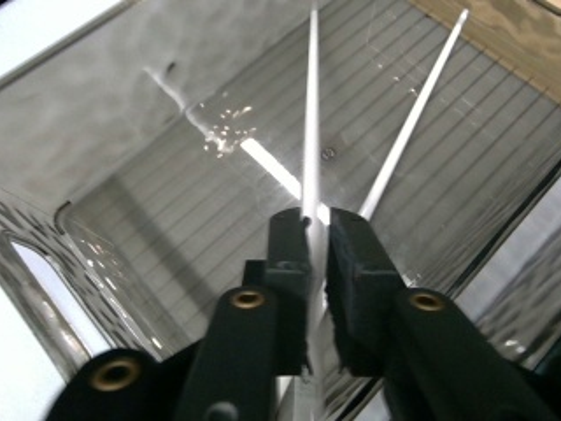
### what is distance of the spot at pixel column 155, row 42 to the camera
In cm, please. Use a full sentence.
The depth of the spot at pixel column 155, row 42 is 16.7cm.

### Tell me the distance between the spot at pixel column 81, row 213 and the spot at pixel column 447, row 204. In cm, please. Use a full sentence.
Between the spot at pixel column 81, row 213 and the spot at pixel column 447, row 204, the distance is 18.7cm.

### Assess if the spot at pixel column 397, row 327 is at a larger distance from the camera than the spot at pixel column 447, row 204.
No.

### I'm trying to tell which is farther from the camera, the spot at pixel column 20, row 281 or the spot at pixel column 504, row 35. Use a full sentence.
Ranking the spot at pixel column 20, row 281 and the spot at pixel column 504, row 35 by depth, the farther comes out as the spot at pixel column 504, row 35.

